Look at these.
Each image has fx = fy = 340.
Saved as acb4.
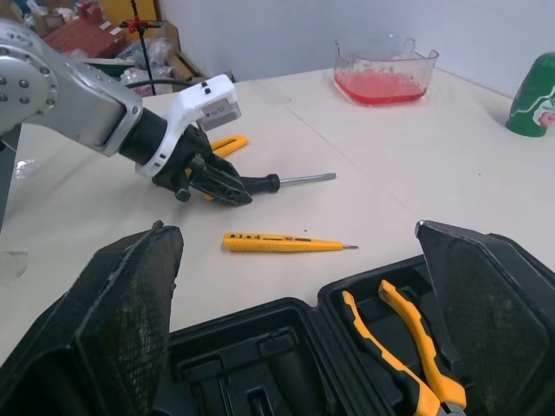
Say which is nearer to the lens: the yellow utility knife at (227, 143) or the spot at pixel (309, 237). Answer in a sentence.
Pretty sure it's the spot at pixel (309, 237).
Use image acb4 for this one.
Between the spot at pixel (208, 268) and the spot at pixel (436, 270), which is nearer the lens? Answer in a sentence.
The spot at pixel (436, 270) is closer to the camera.
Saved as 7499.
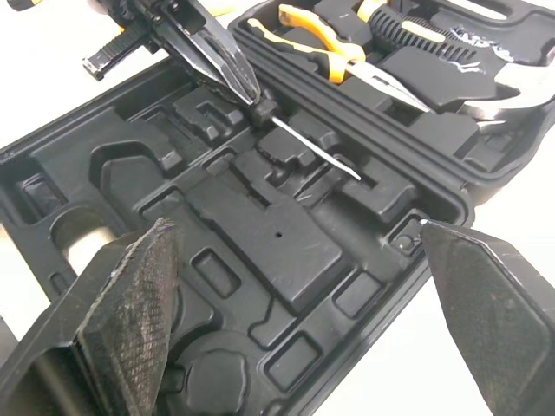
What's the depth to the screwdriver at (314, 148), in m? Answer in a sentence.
The screwdriver at (314, 148) sits about 0.211 meters away.
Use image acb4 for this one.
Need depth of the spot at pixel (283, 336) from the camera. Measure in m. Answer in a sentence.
It's about 0.239 meters away.
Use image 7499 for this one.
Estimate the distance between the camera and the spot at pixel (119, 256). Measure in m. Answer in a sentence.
The camera is 0.069 meters from the spot at pixel (119, 256).
